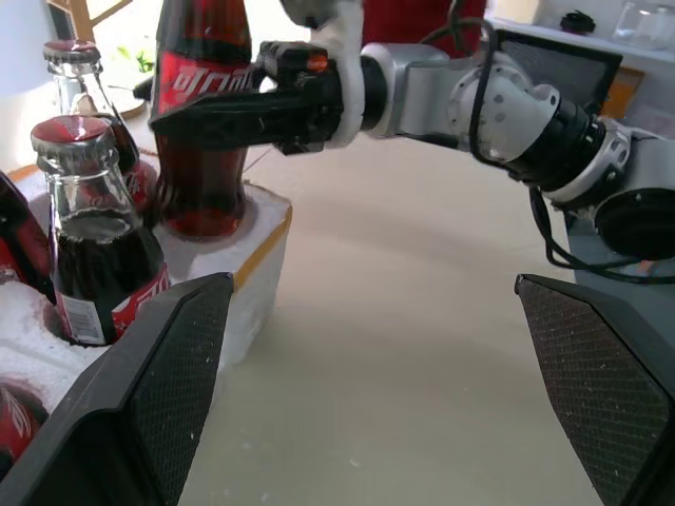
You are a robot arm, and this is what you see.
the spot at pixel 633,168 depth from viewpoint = 27.0 centimeters
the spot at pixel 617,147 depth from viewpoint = 26.6 centimeters
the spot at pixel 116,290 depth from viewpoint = 18.7 centimeters
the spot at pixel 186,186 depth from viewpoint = 23.7 centimeters
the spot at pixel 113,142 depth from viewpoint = 16.6 centimeters
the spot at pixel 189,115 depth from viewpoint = 20.0 centimeters
